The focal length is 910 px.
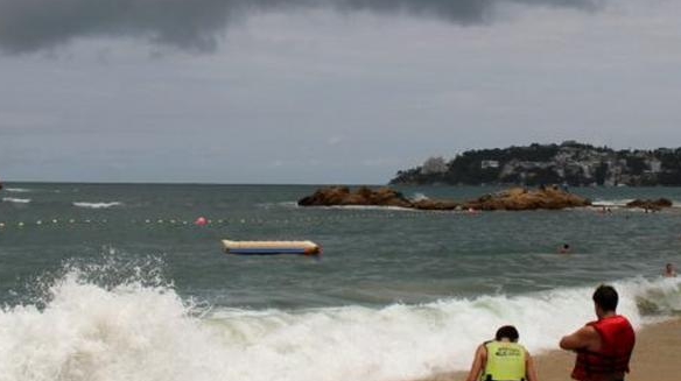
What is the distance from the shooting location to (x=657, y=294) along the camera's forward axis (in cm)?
2437

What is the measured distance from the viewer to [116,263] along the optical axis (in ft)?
133

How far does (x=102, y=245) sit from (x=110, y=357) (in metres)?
36.5

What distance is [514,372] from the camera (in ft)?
24.0

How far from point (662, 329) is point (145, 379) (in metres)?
11.8

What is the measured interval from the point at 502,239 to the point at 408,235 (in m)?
5.60

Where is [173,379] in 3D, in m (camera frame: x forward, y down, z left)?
(12.75, 2.60, 2.30)

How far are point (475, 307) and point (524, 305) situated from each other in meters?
1.33

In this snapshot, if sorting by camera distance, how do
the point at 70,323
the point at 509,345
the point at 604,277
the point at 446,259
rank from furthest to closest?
the point at 446,259
the point at 604,277
the point at 70,323
the point at 509,345

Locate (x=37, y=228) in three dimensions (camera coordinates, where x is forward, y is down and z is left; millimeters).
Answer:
(61445, 2534, 19960)

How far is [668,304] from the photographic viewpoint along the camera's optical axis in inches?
932

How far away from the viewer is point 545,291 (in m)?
25.0

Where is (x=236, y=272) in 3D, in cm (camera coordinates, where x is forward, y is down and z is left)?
(3285, 291, 372)

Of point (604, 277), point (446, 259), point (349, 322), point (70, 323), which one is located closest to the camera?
point (70, 323)

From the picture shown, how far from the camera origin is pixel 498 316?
18654 mm

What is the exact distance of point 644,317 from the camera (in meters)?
21.6

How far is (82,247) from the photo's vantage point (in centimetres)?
4619

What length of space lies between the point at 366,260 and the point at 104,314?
83.7 ft

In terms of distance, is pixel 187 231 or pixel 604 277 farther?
pixel 187 231

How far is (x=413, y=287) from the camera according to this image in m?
27.5

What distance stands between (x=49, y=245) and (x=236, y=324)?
112 ft

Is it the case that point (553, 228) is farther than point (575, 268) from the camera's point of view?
Yes

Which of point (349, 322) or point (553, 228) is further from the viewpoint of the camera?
point (553, 228)
